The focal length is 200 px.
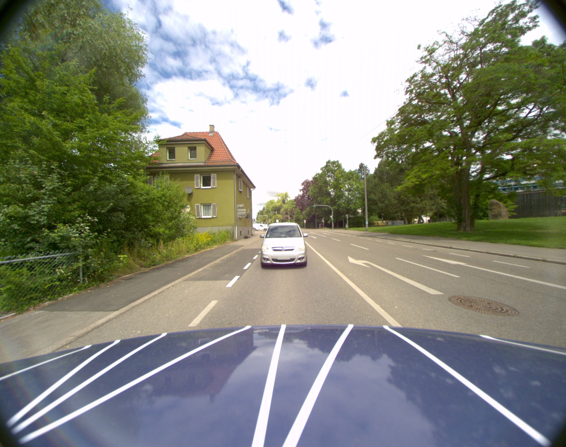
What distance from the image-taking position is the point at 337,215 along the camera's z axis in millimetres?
58600

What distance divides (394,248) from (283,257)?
8717 mm

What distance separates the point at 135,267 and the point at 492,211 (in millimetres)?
38782

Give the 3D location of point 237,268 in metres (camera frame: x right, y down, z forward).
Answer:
(-1.78, 1.64, 7.64)

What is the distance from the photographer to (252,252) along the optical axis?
467 inches

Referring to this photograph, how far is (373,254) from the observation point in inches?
403

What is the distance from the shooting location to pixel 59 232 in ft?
14.2

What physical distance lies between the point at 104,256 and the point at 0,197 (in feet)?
7.33

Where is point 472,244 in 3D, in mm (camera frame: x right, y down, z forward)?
(11666, 1195, 12329)

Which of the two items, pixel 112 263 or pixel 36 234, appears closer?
pixel 36 234

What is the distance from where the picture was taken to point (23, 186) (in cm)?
441

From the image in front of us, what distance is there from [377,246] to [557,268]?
731cm

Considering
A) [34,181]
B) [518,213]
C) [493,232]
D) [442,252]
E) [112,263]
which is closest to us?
[34,181]

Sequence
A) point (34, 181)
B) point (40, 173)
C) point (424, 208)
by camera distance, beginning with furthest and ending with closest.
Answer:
point (424, 208), point (40, 173), point (34, 181)

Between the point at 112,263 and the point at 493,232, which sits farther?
the point at 493,232

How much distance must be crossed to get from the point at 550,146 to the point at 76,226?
19.3 m

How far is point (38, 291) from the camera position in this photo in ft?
13.0

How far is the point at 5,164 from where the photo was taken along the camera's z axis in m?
4.41

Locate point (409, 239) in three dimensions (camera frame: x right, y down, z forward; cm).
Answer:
(1061, 120, 1681)

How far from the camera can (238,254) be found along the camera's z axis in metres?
11.6

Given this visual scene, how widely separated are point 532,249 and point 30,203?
63.5 ft

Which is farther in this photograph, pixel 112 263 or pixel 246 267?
pixel 246 267

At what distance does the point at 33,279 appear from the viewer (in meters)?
4.06
